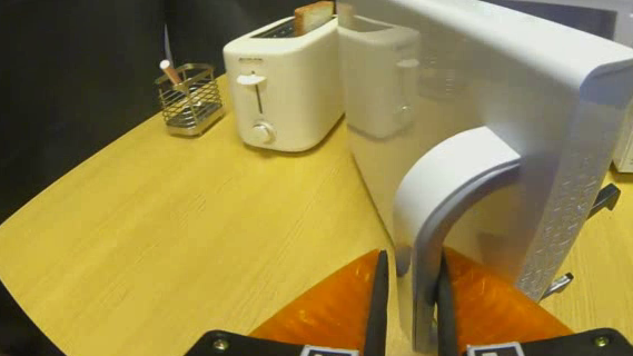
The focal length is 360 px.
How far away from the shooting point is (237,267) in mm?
339

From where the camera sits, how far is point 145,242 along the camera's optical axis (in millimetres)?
384

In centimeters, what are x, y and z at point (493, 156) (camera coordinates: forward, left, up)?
(10.6, -5.6, 0.7)

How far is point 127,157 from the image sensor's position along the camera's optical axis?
0.558m

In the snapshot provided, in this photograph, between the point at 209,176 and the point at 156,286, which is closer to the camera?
the point at 156,286

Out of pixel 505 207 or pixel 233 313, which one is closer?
pixel 505 207

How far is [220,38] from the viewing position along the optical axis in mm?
854

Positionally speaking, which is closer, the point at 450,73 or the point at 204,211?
the point at 450,73

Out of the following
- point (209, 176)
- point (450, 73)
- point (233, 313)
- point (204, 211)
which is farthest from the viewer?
point (209, 176)

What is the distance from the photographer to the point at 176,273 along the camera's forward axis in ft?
1.121

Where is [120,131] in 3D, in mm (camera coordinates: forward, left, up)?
(864, 529, 106)

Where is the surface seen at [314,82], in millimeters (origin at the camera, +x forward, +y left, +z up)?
(432, 5, 131)

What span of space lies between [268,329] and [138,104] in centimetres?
95.0

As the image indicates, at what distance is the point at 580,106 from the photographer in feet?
0.244

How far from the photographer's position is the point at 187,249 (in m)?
0.367

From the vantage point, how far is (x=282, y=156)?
1.611 feet

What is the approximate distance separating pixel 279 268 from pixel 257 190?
0.135 metres

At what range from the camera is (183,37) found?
897 mm

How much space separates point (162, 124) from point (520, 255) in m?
0.653

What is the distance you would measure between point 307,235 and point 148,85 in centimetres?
77.4

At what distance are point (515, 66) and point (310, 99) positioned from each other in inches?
14.27

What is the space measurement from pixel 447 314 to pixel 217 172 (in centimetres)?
42.3

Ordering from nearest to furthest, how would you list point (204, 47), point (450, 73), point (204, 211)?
1. point (450, 73)
2. point (204, 211)
3. point (204, 47)
